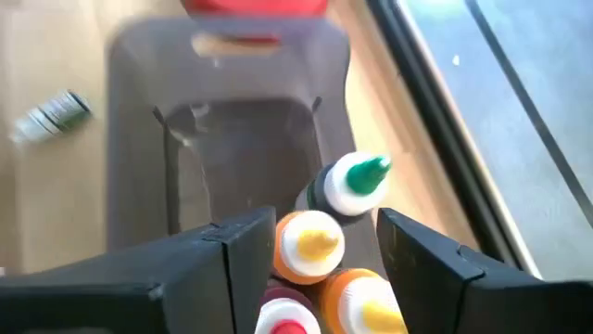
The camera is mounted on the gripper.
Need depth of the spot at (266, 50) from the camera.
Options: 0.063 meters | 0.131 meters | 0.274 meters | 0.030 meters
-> 0.274 meters
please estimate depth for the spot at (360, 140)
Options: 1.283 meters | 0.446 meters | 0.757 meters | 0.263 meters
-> 0.263 meters
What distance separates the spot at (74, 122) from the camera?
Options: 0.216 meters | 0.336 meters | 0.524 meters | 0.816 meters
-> 0.216 meters
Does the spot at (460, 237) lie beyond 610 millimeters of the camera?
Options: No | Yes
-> No
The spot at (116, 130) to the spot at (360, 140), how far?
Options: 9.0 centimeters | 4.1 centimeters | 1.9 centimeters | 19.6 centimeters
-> 19.6 centimeters
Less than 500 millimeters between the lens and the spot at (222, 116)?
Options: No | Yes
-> Yes
